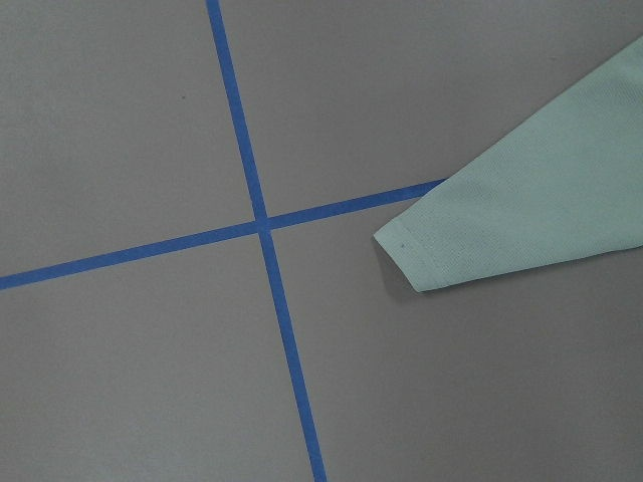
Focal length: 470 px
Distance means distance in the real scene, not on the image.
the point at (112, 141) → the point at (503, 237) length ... 317 millimeters
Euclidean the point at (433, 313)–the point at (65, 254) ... 295 millimeters
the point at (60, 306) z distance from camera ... 368 millimeters
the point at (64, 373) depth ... 369 millimeters
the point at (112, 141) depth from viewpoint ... 367 millimeters
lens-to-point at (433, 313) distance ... 373 millimeters
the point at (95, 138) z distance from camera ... 367 millimeters
